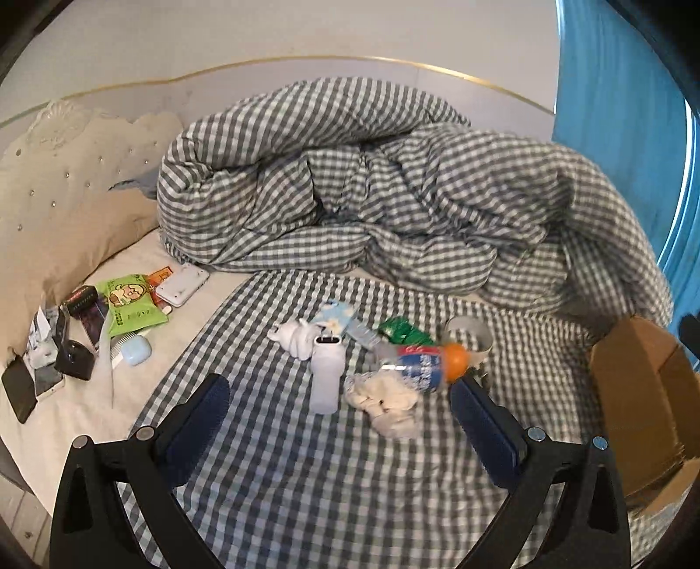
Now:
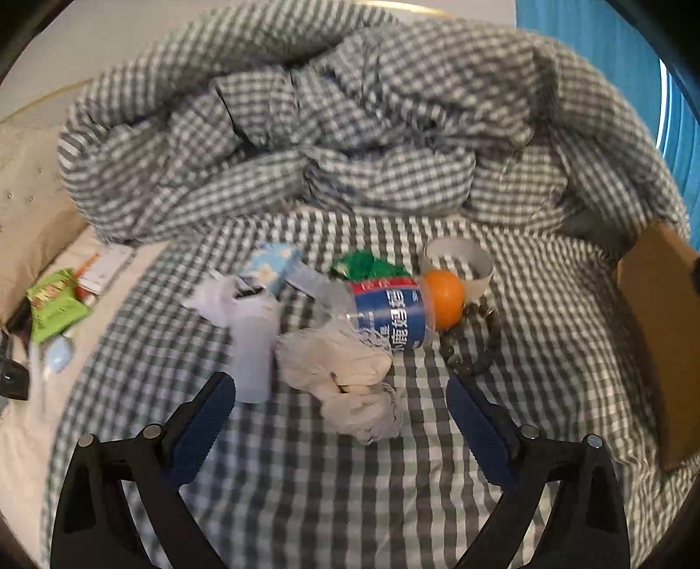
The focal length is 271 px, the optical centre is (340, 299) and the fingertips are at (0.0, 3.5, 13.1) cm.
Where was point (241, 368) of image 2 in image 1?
[318, 391]
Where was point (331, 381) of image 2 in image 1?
[380, 405]
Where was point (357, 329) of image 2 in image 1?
[401, 376]
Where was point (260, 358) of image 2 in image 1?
[332, 385]
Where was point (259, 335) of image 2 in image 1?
[333, 370]
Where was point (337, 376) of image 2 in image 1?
[384, 402]
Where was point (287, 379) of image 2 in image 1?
[350, 401]
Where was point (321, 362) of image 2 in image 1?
[375, 393]
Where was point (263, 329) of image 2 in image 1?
[335, 367]
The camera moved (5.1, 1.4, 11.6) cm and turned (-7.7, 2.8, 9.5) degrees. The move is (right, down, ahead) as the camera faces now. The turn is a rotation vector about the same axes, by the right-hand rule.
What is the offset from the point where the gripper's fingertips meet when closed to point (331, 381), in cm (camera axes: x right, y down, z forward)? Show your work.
Match in image 1: (380, 405)
Lens distortion: too large to triangulate
Depth: about 17.7 cm
Right of the camera = (x - centre x) * depth / focal length = (331 - 340) * 17.7 / 271 = -0.6 cm
Down from the camera = (y - centre y) * depth / focal length = (381 - 299) * 17.7 / 271 = 5.4 cm
Offset = (right, down, depth) - fingertips = (-0.6, 5.4, 17.7) - (0.0, 3.5, 13.1) = (-0.6, 1.9, 4.6) cm
If I closed now, would that point be between the fingertips? no
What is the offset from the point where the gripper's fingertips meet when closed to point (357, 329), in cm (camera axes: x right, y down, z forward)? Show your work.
Match in image 1: (401, 376)
Lens distortion: too large to triangulate
Depth: about 18.8 cm
Right of the camera = (x - centre x) * depth / focal length = (357 - 340) * 18.8 / 271 = 1.2 cm
Down from the camera = (y - centre y) * depth / focal length = (329 - 299) * 18.8 / 271 = 2.1 cm
Offset = (right, down, depth) - fingertips = (1.2, 2.1, 18.8) - (0.0, 3.5, 13.1) = (1.2, -1.4, 5.7) cm
If I closed now, would that point be between the fingertips? no
